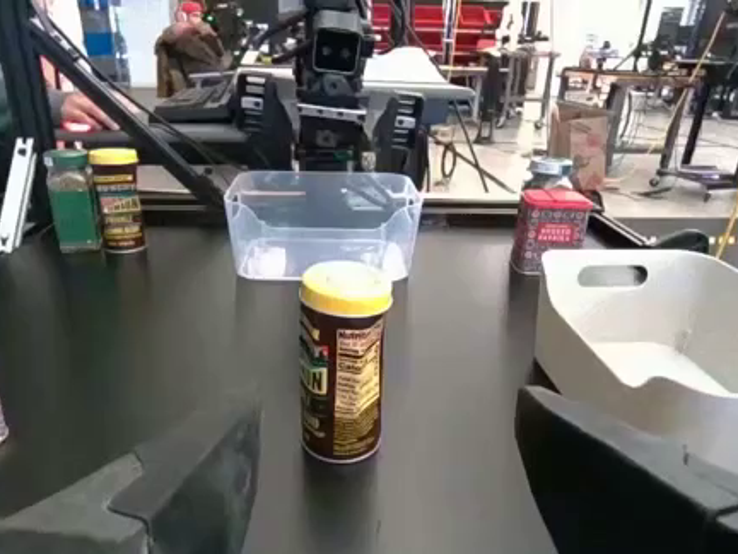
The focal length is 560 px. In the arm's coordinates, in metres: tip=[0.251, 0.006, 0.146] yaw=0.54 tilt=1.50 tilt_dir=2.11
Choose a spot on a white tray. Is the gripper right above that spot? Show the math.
White tray: at (687, 351)
Going straight down, the gripper lands: below the image
Gap right in the image ≈ 0.274 m
Gap up in the image ≈ 0.306 m
Image right, in the arm's axes = (cos(yaw), sin(yaw)) = (cos(0.54), sin(0.54)) = (0.858, 0.514)
Image up, in the arm's axes = (-sin(yaw), cos(yaw)) = (-0.514, 0.858)
Move = gap right × image right + gap up × image up = 0.274 × (0.858, 0.514) + 0.306 × (-0.514, 0.858) = (0.078, 0.403) m
Target = tip + move = (0.251, 0.006) + (0.078, 0.403) = (0.329, 0.409) m
Length of the move = √(0.078² + 0.403²) = 0.410 m
Lined up (within 0.02 m)? 0.410 ≥ 0.02, so no
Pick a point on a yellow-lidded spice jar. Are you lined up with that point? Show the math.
Yellow-lidded spice jar: at (345, 293)
Going straight down, the gripper lands: below the image
Gap right in the image ≈ -0.008 m
Gap up in the image ≈ 0.173 m
Image right, in the arm's axes = (cos(yaw), sin(yaw)) = (cos(0.54), sin(0.54)) = (0.858, 0.514)
Image up, in the arm's axes = (-sin(yaw), cos(yaw)) = (-0.514, 0.858)
Move = gap right × image right + gap up × image up = -0.008 × (0.858, 0.514) + 0.173 × (-0.514, 0.858) = (-0.096, 0.144) m
Target = tip + move = (0.251, 0.006) + (-0.096, 0.144) = (0.155, 0.150) m
Length of the move = √((-0.096)² + 0.144²) = 0.173 m
Lined up (within 0.02 m)? 0.173 ≥ 0.02, so no
